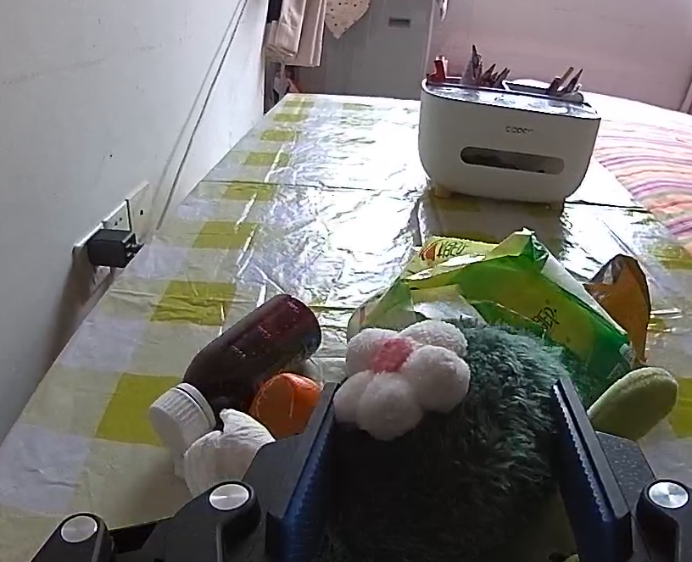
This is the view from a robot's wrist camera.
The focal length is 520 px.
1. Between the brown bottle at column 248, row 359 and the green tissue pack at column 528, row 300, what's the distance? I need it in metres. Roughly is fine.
0.14 metres
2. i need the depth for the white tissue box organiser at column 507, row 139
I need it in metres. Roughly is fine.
0.51 metres
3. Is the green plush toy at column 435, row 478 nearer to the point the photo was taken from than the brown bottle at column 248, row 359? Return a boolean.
True
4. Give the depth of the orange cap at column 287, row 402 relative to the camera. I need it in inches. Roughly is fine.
10 inches
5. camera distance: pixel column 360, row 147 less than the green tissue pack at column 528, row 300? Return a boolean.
False
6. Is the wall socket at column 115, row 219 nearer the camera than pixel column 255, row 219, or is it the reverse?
Pixel column 255, row 219
